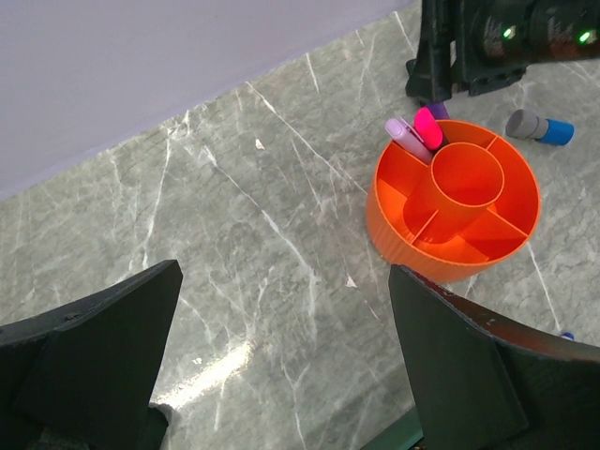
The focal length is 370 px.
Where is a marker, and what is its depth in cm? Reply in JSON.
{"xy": [405, 136], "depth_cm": 32.0}
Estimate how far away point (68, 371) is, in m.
0.078
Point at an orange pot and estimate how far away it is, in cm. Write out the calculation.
Pixel: (448, 217)
Edges: (371, 235), (529, 166)
Size in pixels = sqrt((529 - 371)^2 + (235 - 166)^2) = 172 px
Physical size: about 16.0 cm
Depth = focal length * physical size / size in pixels = 370 * 16.0 / 172 = 34.4 cm
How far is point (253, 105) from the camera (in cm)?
46.5
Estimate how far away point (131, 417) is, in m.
0.107
